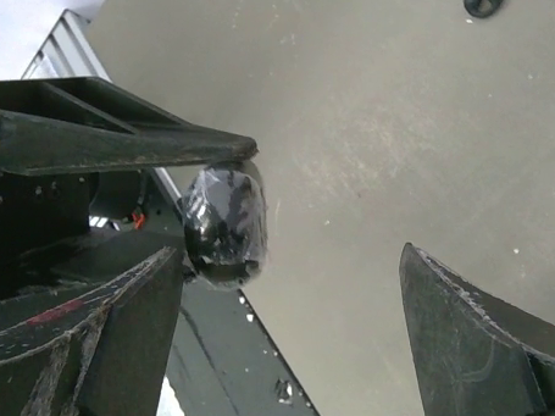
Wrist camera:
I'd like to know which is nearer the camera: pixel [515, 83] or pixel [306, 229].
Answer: pixel [515, 83]
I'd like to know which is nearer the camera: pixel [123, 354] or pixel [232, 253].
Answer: pixel [123, 354]
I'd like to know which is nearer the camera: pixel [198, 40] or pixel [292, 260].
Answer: pixel [292, 260]
